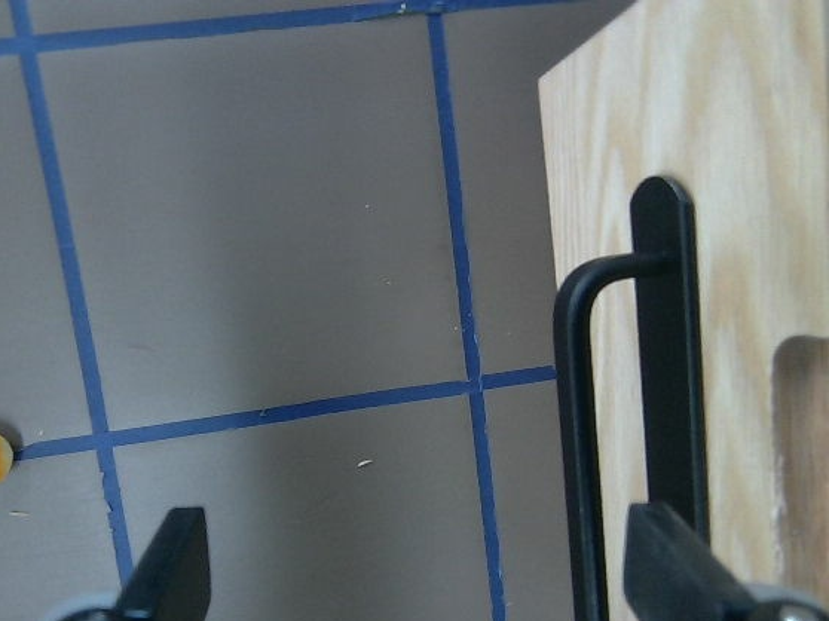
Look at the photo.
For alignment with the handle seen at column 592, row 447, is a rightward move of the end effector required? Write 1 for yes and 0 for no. 1
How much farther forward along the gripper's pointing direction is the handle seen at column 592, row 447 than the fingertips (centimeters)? 3.8 centimeters along the approach axis.
